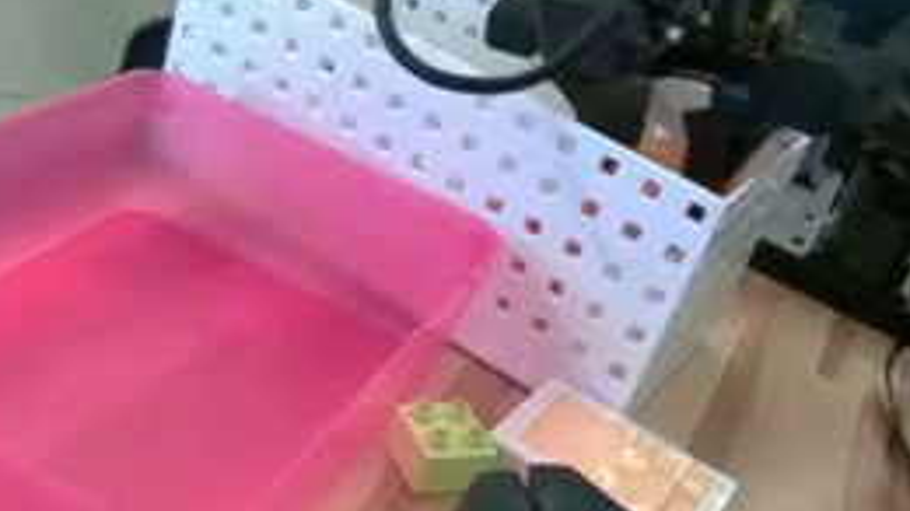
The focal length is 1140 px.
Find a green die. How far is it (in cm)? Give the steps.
Location: (439, 442)
Edges: (401, 467), (479, 420)
Span in the image = sqrt((479 - 401)^2 + (467 - 420)^2) = 91 px
Actual span: about 3.6 cm
Depth = focal length * actual span / span in the image = 1140 * 3.6 / 91 = 45.1 cm
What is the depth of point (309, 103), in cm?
52.9
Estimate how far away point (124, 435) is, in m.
0.411
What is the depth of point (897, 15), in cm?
106.2
